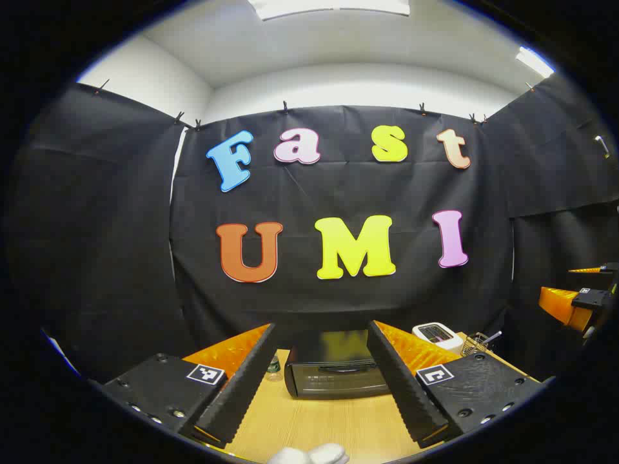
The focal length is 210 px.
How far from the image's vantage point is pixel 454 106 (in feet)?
2.883

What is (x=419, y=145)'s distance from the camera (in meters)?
0.848

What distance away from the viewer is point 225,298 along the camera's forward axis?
82.5 cm

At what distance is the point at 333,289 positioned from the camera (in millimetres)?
806

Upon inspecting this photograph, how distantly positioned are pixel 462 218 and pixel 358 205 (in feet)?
1.674

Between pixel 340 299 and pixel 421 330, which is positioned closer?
pixel 421 330

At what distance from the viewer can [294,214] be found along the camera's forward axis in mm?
858

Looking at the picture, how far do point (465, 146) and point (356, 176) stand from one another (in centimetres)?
71.6

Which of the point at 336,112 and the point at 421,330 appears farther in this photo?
the point at 336,112

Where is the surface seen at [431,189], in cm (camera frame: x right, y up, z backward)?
(55.2, 22.9, -80.5)

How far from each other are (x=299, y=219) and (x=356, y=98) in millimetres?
856

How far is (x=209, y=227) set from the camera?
86.7 cm

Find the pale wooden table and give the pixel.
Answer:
[316, 423]

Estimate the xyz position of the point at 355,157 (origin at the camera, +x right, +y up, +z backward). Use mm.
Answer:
(204, 387, -865)

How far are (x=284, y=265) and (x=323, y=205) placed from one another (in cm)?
32.6

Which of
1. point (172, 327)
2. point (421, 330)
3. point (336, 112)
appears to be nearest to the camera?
point (421, 330)

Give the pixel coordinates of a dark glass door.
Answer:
(339, 365)

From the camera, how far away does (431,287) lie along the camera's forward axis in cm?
74.7

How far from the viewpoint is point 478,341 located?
1.371ft
